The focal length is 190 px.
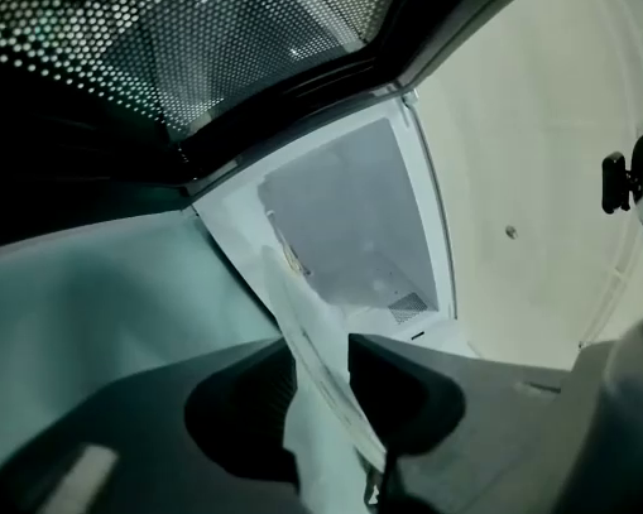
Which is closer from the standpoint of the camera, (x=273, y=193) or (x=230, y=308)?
(x=230, y=308)

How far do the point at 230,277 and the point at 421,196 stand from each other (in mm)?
234

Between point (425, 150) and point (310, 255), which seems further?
point (310, 255)

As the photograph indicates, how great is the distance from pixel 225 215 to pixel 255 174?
0.050 meters

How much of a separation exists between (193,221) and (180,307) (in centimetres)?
10.1

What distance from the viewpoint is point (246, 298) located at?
23.2 cm

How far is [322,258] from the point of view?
1.624 feet

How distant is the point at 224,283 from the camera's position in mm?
201

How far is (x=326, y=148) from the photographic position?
37.5 cm

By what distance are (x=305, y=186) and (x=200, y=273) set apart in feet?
1.025

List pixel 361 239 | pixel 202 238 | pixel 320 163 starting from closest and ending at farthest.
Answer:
1. pixel 202 238
2. pixel 320 163
3. pixel 361 239

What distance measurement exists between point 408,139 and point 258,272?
0.207 metres

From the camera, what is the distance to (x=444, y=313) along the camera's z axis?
0.269 meters

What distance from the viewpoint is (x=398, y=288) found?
1.142 ft

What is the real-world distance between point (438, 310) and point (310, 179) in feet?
1.177

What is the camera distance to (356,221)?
46.3 centimetres

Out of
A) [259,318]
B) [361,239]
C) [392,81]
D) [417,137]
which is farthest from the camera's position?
[361,239]

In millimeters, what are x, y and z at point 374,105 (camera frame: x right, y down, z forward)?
(47, -133, 136)

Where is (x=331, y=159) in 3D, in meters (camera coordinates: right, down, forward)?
(0.023, -0.215, 0.390)

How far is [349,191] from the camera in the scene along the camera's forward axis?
1.404 ft

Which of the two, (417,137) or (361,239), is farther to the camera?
(361,239)

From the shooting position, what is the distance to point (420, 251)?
24.4cm

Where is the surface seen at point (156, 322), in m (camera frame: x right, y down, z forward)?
(-0.115, 0.048, 0.107)
